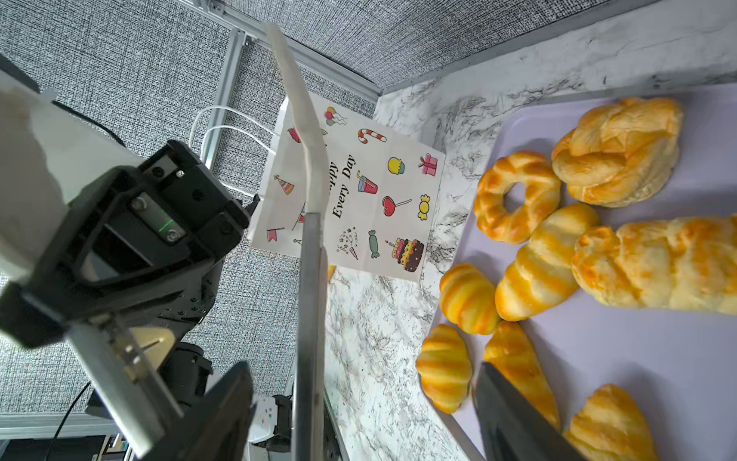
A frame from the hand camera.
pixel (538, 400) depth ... 26 cm
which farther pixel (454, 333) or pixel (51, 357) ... Pixel (51, 357)
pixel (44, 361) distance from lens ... 70 cm
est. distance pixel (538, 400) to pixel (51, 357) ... 103 cm
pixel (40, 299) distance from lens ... 9 cm
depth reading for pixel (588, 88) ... 31 cm
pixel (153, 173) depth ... 17 cm
